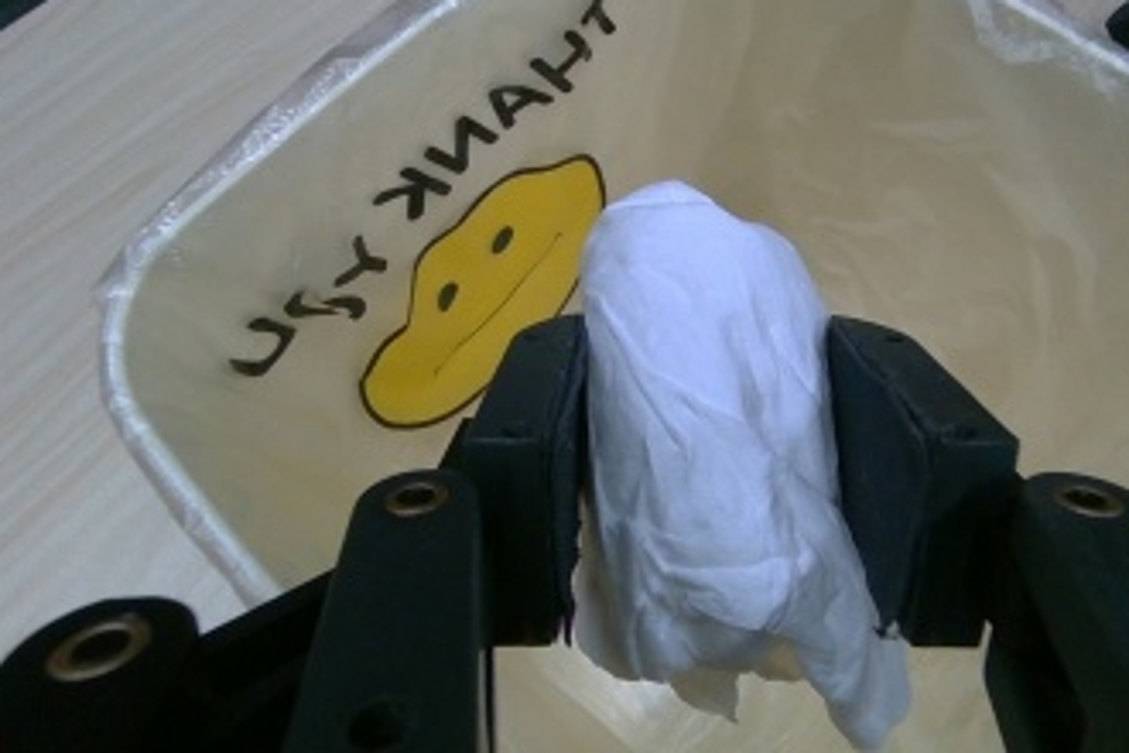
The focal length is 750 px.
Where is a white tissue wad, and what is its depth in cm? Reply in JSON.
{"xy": [720, 573], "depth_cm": 8.5}
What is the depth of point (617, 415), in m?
0.093
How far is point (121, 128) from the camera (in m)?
0.305
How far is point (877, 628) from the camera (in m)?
0.089
